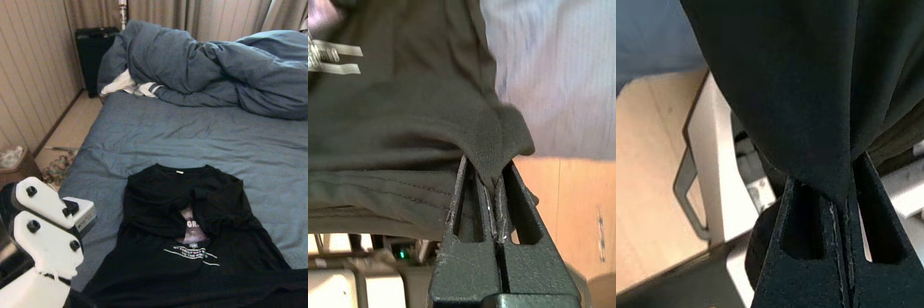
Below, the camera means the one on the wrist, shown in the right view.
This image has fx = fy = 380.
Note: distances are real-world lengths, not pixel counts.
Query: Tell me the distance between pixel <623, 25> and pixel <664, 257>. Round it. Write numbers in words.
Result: thirty-two inches
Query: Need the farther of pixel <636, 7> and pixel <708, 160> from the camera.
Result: pixel <708, 160>
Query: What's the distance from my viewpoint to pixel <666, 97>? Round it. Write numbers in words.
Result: thirty-five inches
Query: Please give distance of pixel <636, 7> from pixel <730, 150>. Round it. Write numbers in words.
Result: fifteen inches
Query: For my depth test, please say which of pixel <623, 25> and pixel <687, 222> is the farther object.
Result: pixel <687, 222>
